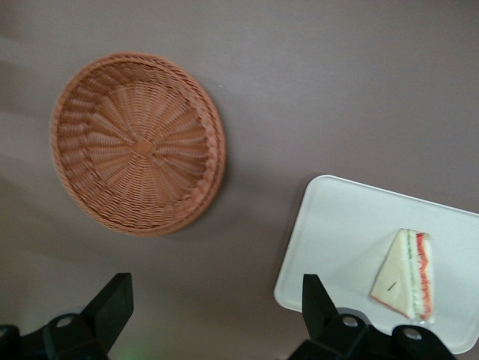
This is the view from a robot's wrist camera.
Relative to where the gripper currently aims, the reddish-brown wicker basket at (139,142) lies 16 cm left and 7 cm up.
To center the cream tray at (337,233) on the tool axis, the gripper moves 18 cm right and 9 cm down.
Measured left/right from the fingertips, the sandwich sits 28 cm right.
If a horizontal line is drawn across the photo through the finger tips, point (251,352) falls below it.
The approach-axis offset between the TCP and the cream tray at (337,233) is 34 cm.
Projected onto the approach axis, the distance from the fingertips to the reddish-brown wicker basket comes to 35 cm.
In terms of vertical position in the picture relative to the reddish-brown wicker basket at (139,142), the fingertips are further down.
